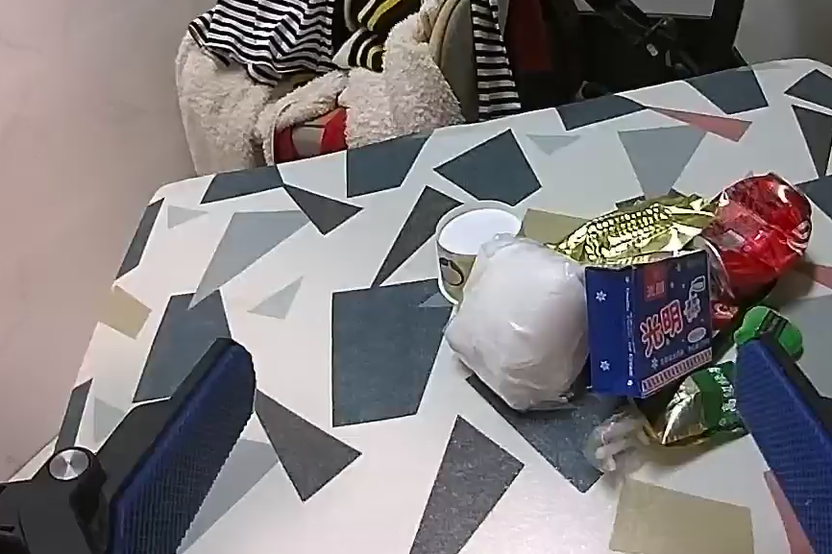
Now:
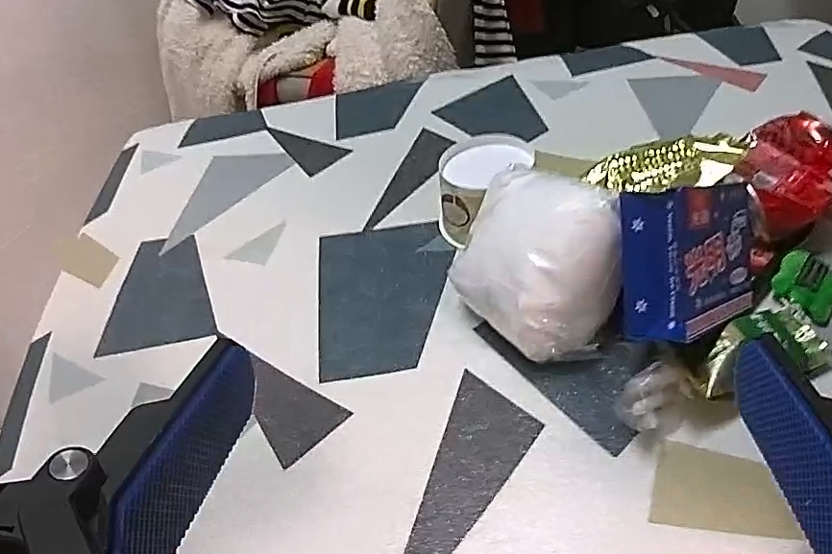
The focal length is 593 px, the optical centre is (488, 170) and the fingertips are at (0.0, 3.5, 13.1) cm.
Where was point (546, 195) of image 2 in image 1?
[525, 265]
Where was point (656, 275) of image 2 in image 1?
[617, 340]
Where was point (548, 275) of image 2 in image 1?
[524, 338]
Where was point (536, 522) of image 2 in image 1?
[515, 547]
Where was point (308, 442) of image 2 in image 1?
[324, 477]
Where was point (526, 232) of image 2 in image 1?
[507, 300]
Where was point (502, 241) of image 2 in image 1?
[488, 306]
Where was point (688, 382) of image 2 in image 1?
[645, 431]
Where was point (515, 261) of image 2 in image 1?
[498, 325]
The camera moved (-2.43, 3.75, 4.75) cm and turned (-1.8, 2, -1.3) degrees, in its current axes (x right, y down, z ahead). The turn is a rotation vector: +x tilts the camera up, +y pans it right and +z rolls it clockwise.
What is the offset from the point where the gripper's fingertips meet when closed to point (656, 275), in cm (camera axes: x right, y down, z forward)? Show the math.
In image 1: (617, 340)
Lens distortion: small
Corrected for the turn = (617, 340) rotated by (1.8, -2, 1.3) degrees = (591, 322)
Shift in x = 591 - 656 = -65 px
Pixels from centre = 591 - 488 = 103 px
Depth = (focal length × move right - pixels from centre × move ahead) / shift = (593 × (-2.43) - 103 × 4.75) / (-65) = (-1440.99 - 489.25) / (-65) = -1930.24 / (-65) = 29.7 cm
Right of the camera ≈ 8.7 cm
Down from the camera ≈ 5.5 cm
Offset = (right, down, depth) - fingertips = (8.7, 5.5, 29.7) - (0.0, 3.5, 13.1) = (8.7, 2.0, 16.6) cm
If I closed now, would that point be between the fingertips? no
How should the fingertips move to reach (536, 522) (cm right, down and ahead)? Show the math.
In image 1: (515, 547)
Lens distortion: too large to triangulate
Depth by eye ≈ 25.7 cm
Right of the camera ≈ 2.4 cm
Down from the camera ≈ 17.6 cm
Offset = (right, down, depth) - fingertips = (2.4, 17.6, 25.7) - (0.0, 3.5, 13.1) = (2.4, 14.1, 12.6) cm
If I closed now, would that point be between the fingertips? no
